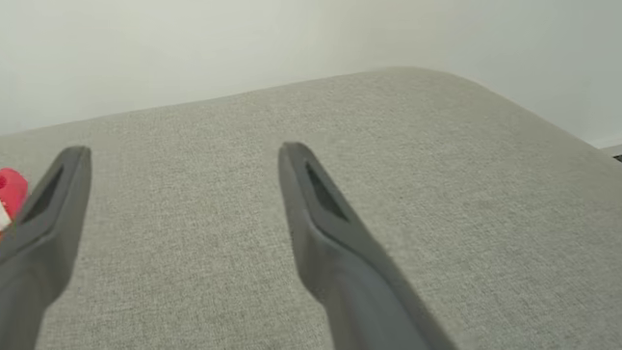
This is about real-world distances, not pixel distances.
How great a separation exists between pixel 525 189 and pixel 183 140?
0.775 feet

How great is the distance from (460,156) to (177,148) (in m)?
0.203

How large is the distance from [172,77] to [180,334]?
430 millimetres

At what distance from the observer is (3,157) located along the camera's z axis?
0.351 m

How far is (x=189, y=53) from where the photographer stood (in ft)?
1.881

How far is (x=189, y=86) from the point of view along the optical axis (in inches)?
23.35

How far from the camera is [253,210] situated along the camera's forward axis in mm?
291

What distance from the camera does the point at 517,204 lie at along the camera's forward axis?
311 millimetres

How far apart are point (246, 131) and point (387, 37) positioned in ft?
1.117

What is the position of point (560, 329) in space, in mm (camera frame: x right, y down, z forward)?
(108, 67, 238)

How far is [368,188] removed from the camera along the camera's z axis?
1.035ft

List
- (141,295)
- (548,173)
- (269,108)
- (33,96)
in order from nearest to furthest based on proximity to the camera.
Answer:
(141,295) < (548,173) < (269,108) < (33,96)

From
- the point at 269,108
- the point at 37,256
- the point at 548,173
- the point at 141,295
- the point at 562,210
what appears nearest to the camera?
the point at 37,256

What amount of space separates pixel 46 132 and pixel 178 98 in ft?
0.732

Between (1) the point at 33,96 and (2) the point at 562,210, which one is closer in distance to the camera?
(2) the point at 562,210

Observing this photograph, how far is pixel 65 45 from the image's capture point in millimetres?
517

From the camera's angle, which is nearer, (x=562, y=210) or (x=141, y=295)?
(x=141, y=295)

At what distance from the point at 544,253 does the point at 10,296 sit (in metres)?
0.269

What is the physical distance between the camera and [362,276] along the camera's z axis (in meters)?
0.082

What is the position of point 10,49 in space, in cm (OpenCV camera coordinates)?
(-35.6, -15.0, 49.6)

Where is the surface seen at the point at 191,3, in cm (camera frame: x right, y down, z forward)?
(-14.2, -20.8, 54.5)

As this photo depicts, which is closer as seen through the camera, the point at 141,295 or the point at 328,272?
the point at 328,272

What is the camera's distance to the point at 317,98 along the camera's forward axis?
443mm
